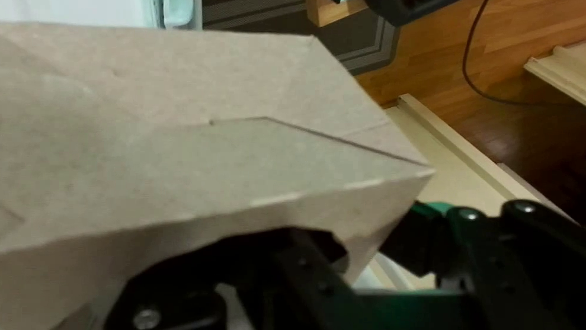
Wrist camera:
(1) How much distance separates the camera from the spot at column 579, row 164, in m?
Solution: It's 3.639 metres away.
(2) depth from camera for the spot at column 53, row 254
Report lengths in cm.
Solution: 8.7 centimetres.
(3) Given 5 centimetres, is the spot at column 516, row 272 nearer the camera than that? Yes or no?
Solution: no
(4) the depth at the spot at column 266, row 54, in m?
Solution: The camera is 0.155 metres from the spot at column 266, row 54.
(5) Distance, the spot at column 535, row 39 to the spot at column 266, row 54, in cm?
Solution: roughly 254.5 centimetres
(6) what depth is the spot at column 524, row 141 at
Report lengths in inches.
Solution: Roughly 115.9 inches from the viewpoint.
